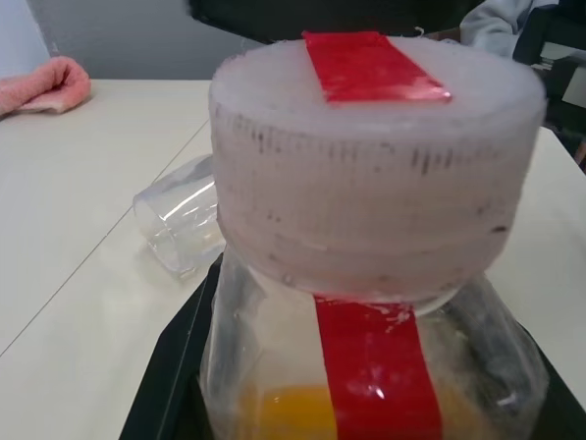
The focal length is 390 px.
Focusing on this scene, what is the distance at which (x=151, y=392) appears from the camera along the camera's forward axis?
60mm

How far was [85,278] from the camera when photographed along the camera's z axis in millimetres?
278

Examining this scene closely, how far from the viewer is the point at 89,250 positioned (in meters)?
0.304

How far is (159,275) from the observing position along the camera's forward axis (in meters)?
0.275

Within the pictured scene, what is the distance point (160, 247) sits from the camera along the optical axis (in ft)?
0.933

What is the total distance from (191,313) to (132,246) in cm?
25.6

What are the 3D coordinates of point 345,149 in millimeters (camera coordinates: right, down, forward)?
(9, -11, 63)

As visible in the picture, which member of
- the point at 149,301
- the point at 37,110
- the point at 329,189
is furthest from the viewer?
the point at 37,110

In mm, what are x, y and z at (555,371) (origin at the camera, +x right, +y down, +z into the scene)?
(46, 27, 67)

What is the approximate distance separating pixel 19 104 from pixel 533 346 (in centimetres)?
72.1

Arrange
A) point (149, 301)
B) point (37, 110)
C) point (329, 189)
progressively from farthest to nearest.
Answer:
point (37, 110) > point (149, 301) > point (329, 189)

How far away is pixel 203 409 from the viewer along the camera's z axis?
64mm

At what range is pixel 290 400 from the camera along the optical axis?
0.062 meters

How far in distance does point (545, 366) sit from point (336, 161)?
0.051 meters

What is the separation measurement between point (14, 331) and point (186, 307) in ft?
0.779

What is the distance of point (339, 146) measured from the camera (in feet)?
0.206

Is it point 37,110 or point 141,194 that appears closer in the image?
point 141,194

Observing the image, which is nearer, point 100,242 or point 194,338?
point 194,338

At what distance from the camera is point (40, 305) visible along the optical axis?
260 mm

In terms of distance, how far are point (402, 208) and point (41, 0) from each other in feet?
3.151

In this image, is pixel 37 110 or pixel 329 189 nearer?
pixel 329 189

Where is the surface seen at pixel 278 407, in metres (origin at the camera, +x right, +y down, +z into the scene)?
(-0.002, 0.030, 0.062)

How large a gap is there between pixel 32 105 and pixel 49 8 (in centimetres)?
31.5
